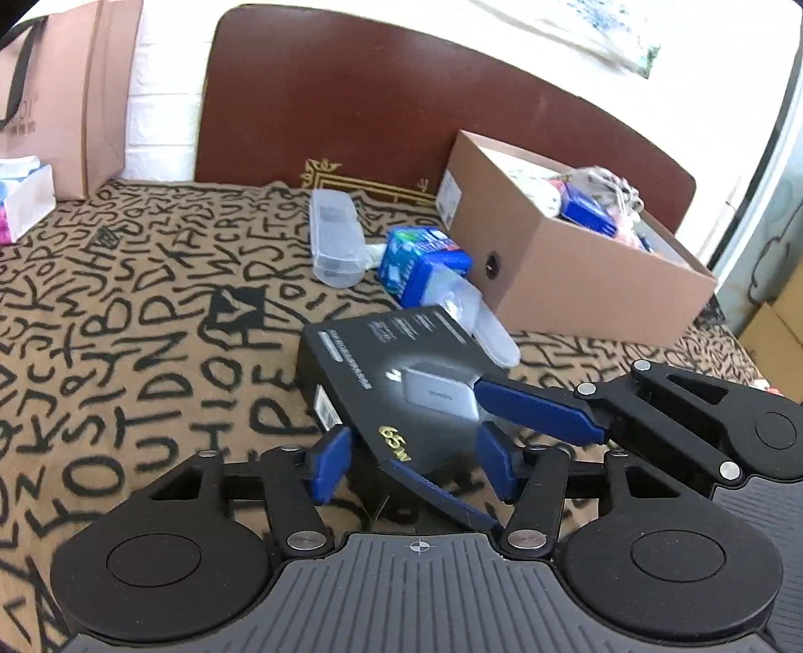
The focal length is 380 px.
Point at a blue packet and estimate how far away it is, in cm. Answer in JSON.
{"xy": [414, 250], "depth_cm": 28.4}
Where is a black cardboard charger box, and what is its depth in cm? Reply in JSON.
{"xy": [352, 363], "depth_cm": 16.0}
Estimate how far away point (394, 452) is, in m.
0.132
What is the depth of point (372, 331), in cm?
17.9
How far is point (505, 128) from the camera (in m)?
0.453
